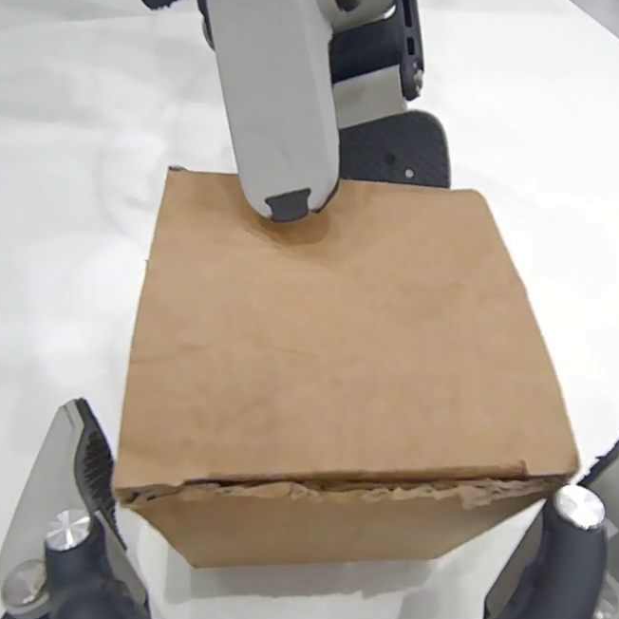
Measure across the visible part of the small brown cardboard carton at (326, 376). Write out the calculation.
True span: about 7.8 cm
Endpoints: (129, 364), (560, 392)
Span in pixels = sqrt((560 - 129)^2 + (392 - 364)^2) = 432 px
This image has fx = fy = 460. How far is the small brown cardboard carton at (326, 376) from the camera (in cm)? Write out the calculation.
Distance from the camera = focal length * true span / span in pixels = 460 * 7.8 / 432 = 8.3 cm
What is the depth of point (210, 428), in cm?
7.6
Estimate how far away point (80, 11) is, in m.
0.319
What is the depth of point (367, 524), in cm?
9.9
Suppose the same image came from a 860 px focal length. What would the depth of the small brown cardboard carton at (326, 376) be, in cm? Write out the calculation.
Distance from the camera = focal length * true span / span in pixels = 860 * 7.8 / 432 = 15.5 cm
